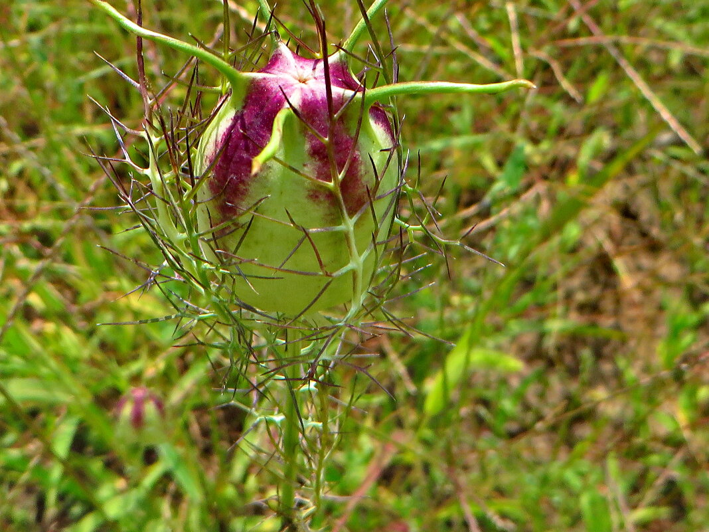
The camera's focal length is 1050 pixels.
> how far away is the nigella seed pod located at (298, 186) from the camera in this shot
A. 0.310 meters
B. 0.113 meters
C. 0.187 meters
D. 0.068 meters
B. 0.113 meters
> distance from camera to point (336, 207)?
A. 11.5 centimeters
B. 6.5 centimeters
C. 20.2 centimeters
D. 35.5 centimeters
A. 11.5 centimeters
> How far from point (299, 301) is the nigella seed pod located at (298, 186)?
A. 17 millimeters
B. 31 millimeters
A. 17 millimeters
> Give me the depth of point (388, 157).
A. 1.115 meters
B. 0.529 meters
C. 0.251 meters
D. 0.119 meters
D. 0.119 meters
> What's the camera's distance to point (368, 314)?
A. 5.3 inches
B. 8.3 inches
A. 5.3 inches
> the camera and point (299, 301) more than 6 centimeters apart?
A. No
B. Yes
B. Yes
